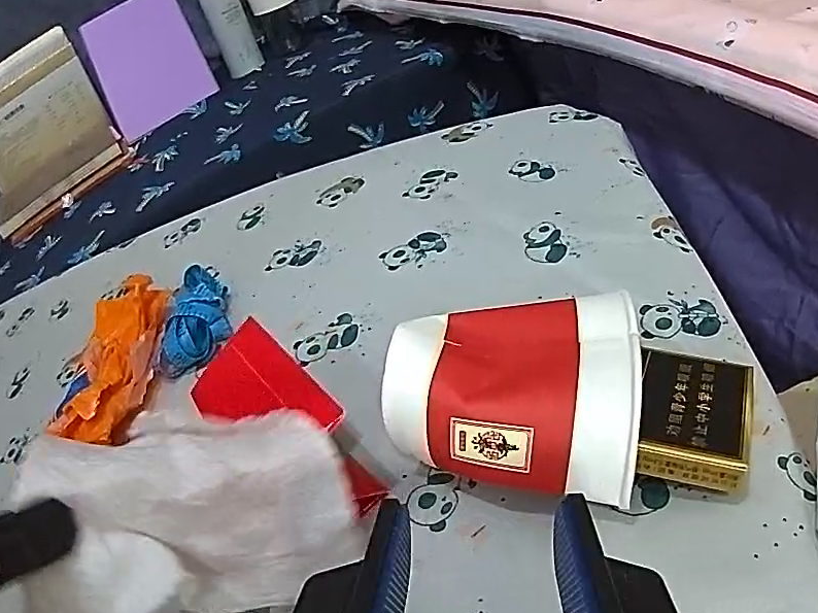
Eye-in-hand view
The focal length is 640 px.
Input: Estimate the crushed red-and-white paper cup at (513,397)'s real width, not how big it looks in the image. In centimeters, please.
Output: About 8.5 centimeters
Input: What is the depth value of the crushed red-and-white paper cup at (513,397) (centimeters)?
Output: About 20.6 centimeters
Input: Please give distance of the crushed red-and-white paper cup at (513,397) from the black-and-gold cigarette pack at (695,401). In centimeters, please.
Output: About 6.3 centimeters
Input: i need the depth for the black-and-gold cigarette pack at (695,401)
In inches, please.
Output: About 8.2 inches
